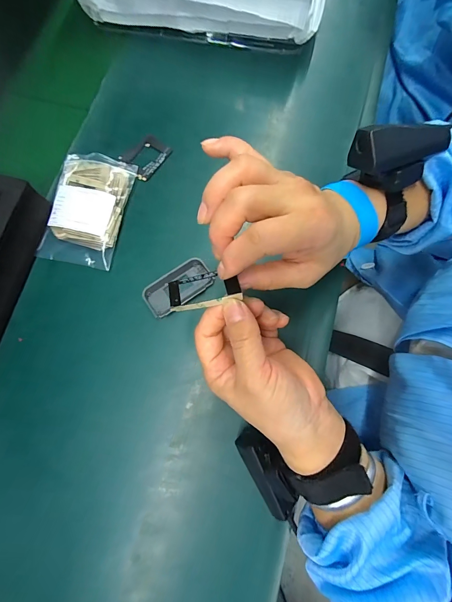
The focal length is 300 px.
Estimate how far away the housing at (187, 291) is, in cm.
33.0
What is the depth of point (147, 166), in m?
0.37
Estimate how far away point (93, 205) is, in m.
0.33
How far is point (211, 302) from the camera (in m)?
0.21
